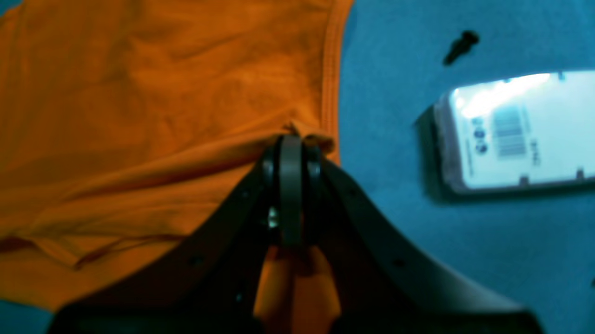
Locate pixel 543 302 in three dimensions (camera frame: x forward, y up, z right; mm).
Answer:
(116, -63, 114)

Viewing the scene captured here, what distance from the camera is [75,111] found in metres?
0.173

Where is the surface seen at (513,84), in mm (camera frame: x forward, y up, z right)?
(111, 36, 95)

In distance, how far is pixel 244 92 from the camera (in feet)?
0.486

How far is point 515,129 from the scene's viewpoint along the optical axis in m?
0.108

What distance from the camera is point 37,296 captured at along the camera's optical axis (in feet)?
0.486

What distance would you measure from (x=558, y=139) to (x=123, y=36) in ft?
0.796

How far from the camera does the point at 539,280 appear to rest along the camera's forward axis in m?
0.117

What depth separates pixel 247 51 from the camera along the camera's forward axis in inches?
5.93

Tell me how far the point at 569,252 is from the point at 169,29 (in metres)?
0.247

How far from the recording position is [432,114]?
0.428 ft

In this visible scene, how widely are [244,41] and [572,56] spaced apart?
0.169 metres

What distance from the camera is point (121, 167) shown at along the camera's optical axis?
0.532 ft

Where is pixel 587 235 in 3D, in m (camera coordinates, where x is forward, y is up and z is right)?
(0.115, -0.032, 0.134)

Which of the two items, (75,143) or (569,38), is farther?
(75,143)

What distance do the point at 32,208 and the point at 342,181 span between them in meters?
0.200

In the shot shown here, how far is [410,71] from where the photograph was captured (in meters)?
0.134

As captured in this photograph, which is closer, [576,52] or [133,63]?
[576,52]

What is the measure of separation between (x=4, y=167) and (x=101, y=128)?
0.282 feet

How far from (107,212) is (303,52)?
0.456 feet

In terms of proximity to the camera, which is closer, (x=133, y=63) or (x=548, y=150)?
(x=548, y=150)
